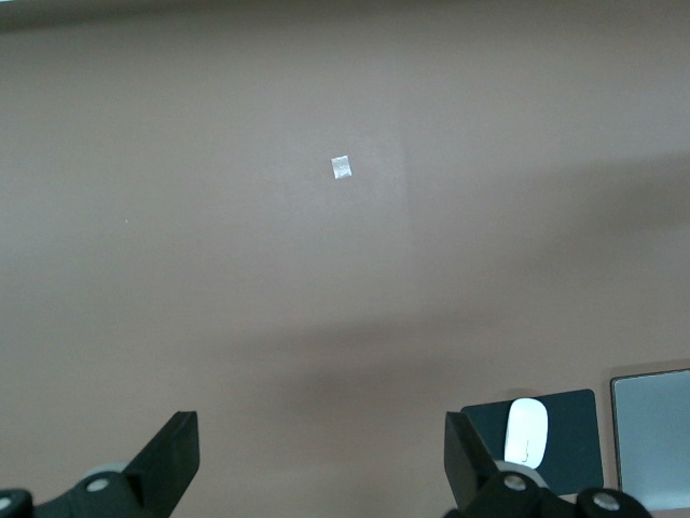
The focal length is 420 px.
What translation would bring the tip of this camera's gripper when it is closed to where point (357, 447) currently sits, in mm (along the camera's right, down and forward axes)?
(24, 220, 475)

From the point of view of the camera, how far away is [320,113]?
60.1cm

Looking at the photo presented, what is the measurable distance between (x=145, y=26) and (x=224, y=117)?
0.170 metres

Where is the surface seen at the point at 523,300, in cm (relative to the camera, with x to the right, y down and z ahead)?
(26.1, 5.5, 62.1)

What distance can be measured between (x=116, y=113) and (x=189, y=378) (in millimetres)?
404

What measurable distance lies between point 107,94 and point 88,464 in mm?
561

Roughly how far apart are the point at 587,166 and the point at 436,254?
0.254 meters

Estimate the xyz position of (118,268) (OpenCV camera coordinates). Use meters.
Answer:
(-0.344, 0.007, 0.620)

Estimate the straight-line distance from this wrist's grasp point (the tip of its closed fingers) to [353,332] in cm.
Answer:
46.4

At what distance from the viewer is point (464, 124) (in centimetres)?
60.2

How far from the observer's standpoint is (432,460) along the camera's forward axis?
641mm

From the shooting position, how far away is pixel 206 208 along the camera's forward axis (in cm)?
61.3

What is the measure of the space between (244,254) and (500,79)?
0.449 metres

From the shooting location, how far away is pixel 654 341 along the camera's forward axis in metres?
0.625

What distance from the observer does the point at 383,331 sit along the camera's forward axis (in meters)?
0.625

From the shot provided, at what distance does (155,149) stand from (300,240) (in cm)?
24.8

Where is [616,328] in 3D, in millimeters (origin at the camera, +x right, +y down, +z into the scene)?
(403, 98, 624)

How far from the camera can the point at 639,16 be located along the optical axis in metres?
0.587

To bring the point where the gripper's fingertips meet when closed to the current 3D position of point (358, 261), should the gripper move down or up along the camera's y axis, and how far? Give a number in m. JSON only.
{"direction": "up", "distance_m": 0.065}

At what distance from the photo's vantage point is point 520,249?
24.23 inches

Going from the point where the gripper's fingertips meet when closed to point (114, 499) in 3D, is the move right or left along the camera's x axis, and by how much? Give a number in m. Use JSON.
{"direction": "left", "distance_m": 0.045}

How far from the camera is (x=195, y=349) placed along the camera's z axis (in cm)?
62.8
